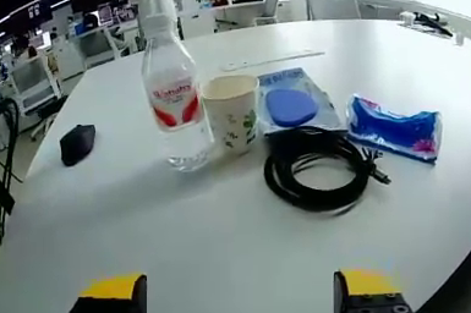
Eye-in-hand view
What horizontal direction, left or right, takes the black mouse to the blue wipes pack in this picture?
right
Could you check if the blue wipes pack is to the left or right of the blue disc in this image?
right
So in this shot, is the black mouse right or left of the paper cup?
left
